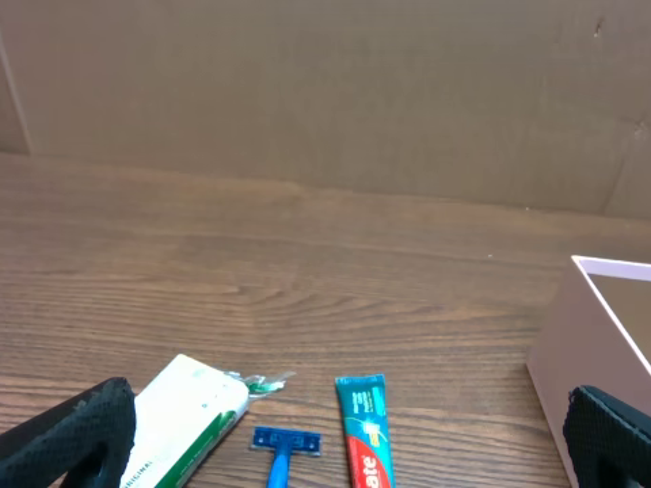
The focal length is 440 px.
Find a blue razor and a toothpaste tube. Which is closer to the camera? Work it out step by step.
Blue razor: at (285, 441), depth ≈ 26.0 cm
Toothpaste tube: at (360, 391), depth ≈ 29.9 cm
Compare the depths: 26.0 < 29.9
Answer: blue razor
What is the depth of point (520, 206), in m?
0.63
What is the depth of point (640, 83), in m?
0.54
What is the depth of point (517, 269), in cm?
48.0
